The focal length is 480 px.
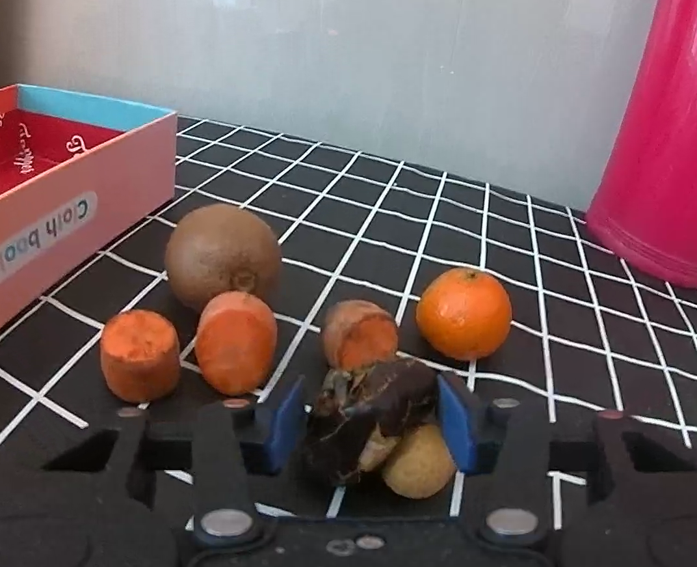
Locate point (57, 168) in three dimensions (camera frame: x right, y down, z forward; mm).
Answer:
(-129, -49, 182)

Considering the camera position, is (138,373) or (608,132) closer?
(138,373)

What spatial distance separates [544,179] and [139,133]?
1.168 feet

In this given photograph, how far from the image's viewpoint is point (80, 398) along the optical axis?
159mm

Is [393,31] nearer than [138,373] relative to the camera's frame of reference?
No

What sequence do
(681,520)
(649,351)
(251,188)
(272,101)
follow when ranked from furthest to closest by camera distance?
(272,101)
(251,188)
(649,351)
(681,520)

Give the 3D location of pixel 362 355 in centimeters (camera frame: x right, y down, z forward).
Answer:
(0.5, 2.7, 18.3)

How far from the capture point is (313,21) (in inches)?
16.21

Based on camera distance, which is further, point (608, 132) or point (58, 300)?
point (608, 132)

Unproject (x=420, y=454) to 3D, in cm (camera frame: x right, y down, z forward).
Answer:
(2.1, 5.2, 13.9)

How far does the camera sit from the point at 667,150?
0.960ft

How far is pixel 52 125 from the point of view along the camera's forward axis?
29.6 cm

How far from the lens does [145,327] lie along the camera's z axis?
16.6 centimetres

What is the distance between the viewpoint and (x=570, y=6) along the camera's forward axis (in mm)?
344

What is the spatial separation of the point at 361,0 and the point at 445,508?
41.6 cm

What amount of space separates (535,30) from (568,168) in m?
0.133

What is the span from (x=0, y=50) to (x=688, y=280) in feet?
2.841

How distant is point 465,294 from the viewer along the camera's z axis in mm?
199

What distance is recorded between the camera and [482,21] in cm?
37.4

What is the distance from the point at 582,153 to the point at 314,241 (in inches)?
11.27

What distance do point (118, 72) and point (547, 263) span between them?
503mm

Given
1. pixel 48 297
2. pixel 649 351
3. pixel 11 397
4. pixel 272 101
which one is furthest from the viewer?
pixel 272 101

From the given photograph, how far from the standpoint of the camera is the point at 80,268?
0.219 meters
